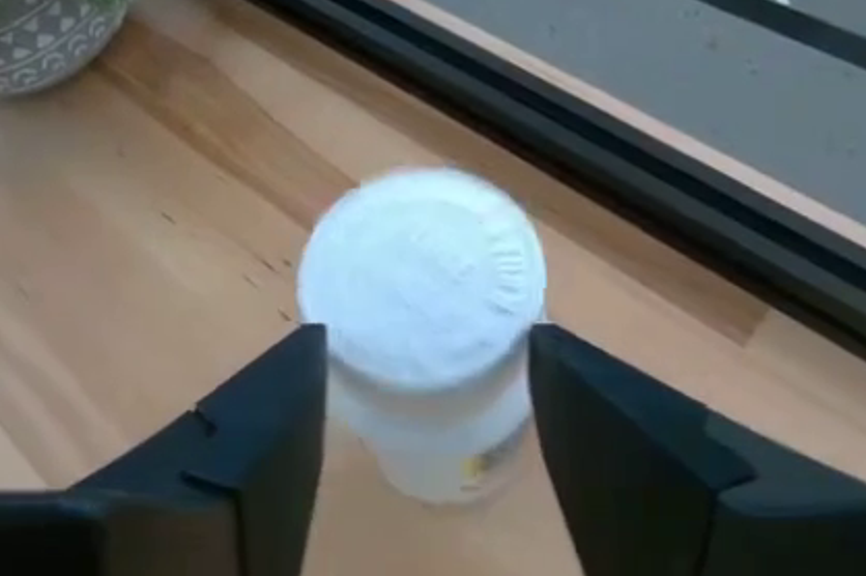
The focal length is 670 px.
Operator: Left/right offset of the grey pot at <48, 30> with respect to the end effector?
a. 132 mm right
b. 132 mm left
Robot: b.
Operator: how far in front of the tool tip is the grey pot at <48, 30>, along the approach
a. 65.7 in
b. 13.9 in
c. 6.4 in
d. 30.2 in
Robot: c.
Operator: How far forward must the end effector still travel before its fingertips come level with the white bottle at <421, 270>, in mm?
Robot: 12 mm.
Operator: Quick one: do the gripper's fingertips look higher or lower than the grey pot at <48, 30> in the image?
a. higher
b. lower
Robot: b.
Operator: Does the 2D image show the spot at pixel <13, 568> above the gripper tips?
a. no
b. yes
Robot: a.
